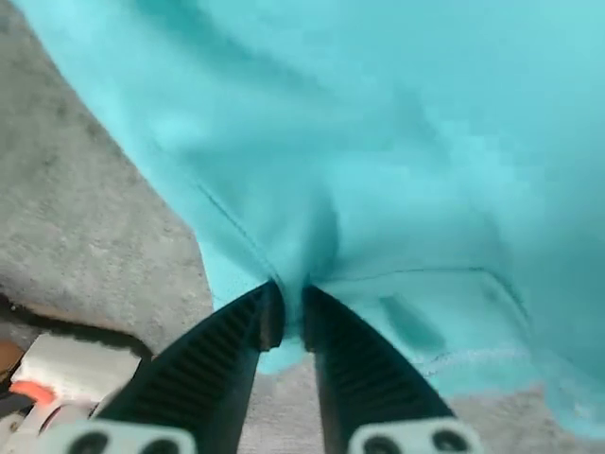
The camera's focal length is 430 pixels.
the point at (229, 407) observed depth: 9.0 centimetres
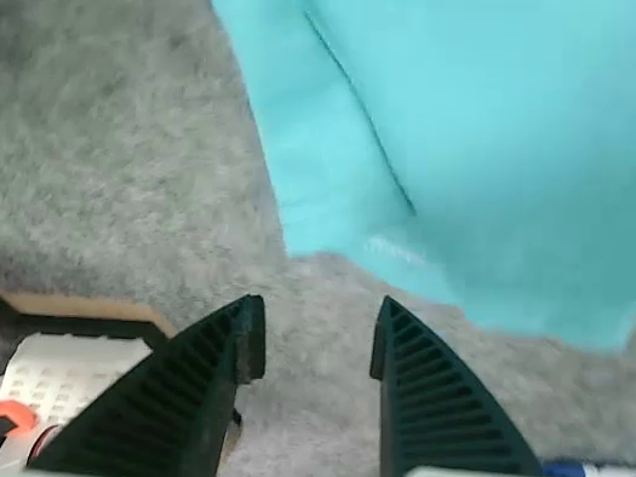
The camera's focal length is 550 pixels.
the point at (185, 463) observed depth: 8.4 centimetres
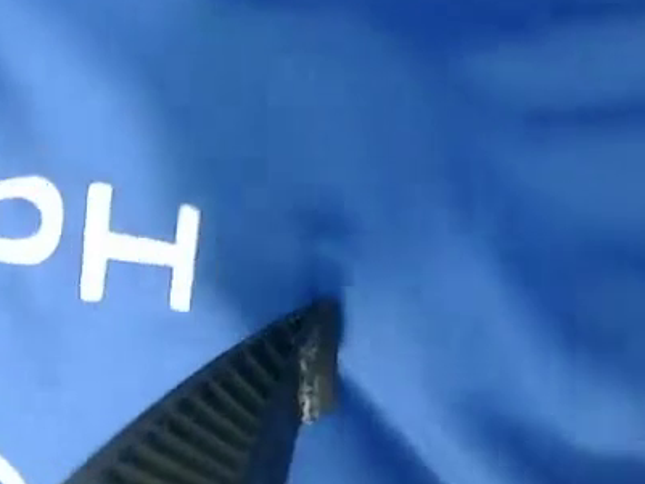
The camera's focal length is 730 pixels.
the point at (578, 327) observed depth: 12.1 centimetres
